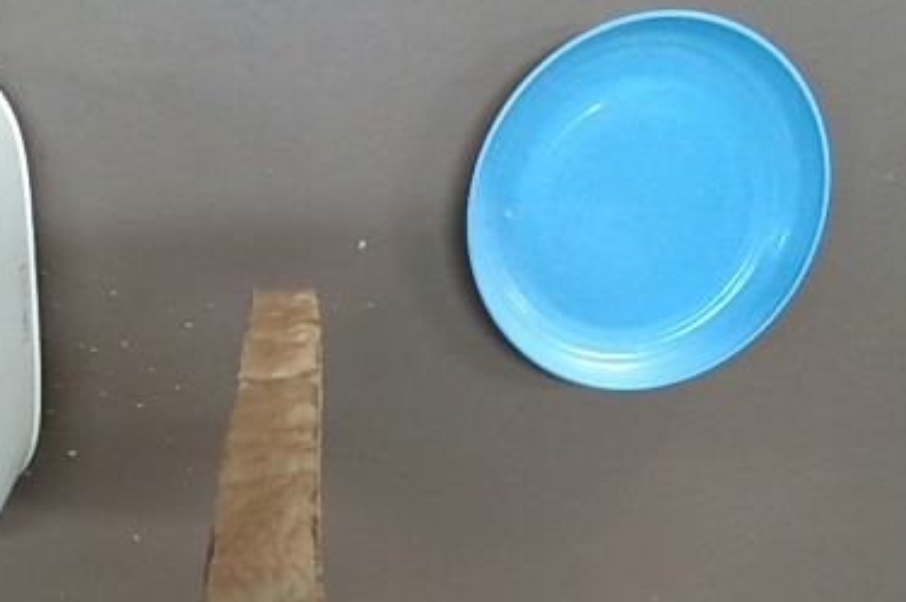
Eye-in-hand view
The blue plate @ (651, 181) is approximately 19.8 cm in width.
